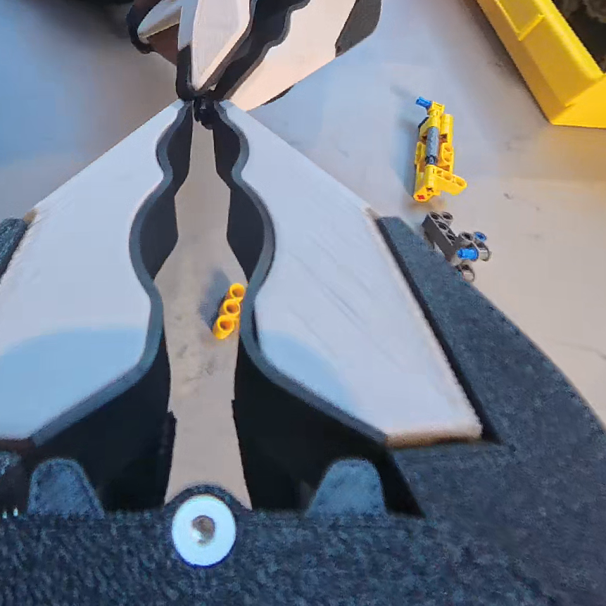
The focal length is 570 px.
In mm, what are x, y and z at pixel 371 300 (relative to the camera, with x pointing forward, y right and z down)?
(85, 9, -2)

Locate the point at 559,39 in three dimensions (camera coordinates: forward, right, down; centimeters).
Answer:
(37.0, 16.6, -17.5)

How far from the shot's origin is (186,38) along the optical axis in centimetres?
14.1

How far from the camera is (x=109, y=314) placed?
7.7 centimetres

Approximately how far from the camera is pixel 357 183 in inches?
12.42

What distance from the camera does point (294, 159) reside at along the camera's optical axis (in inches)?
4.26

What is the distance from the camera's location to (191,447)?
228mm

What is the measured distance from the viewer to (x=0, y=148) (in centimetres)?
23.3

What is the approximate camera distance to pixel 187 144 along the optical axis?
11.8 centimetres

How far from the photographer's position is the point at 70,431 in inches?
2.60

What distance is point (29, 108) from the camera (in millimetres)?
245
